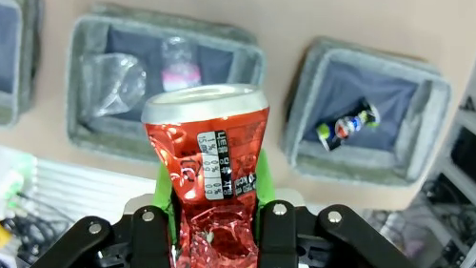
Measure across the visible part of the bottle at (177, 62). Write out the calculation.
Physical size ≈ 5.1 cm
Opposite edges: (163, 65), (196, 60)
Apparent size = √((196 - 163)² + (65 - 60)²) = 33 px
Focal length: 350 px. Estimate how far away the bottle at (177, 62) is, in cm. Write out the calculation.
Depth = focal length × physical size / apparent size = 350 × 5.1 / 33 = 54.1 cm
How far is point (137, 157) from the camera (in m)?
0.549
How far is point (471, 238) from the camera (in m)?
1.258
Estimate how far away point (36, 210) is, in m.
0.826
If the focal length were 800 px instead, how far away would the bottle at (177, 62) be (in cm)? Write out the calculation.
Depth = focal length × physical size / apparent size = 800 × 5.1 / 33 = 123.6 cm
